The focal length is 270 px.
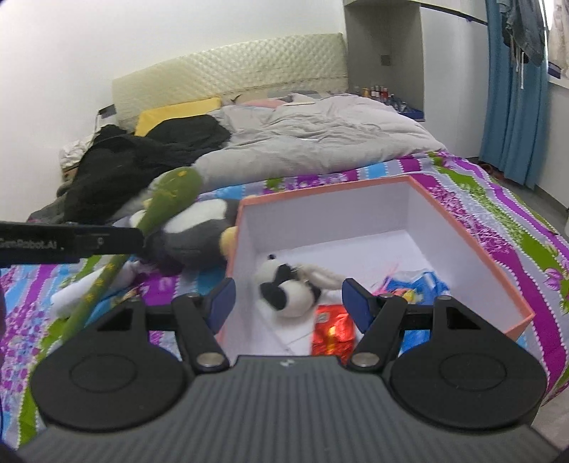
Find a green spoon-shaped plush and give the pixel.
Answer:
(157, 217)

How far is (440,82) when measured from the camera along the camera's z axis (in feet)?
4.883

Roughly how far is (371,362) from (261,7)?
7.185 feet

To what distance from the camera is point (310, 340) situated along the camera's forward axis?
0.327 m

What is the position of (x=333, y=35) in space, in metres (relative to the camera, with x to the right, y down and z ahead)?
(0.347, -1.419, 1.631)

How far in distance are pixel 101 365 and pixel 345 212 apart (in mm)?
460

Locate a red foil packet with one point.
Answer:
(333,329)

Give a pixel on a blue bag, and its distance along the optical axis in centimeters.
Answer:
[423, 281], 31.1 centimeters

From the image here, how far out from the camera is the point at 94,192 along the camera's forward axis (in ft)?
1.956

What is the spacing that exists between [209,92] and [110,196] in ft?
4.681

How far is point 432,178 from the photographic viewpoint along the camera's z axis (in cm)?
65.4

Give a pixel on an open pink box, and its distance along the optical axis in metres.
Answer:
(473, 246), 0.272 metres

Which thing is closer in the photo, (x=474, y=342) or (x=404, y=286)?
(x=474, y=342)

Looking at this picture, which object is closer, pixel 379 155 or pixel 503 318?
pixel 503 318

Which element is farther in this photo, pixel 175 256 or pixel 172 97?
pixel 172 97

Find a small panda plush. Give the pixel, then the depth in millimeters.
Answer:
[288, 290], 338 millimeters

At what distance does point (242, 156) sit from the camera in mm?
706

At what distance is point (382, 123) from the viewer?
3.230 ft

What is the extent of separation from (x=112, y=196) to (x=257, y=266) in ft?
1.617

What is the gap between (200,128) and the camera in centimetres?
97.5

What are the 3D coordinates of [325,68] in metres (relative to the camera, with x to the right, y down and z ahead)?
(0.286, -1.154, 1.752)

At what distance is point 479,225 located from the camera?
0.461 meters

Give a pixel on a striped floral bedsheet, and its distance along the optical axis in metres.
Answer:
(498, 199), 0.533 metres
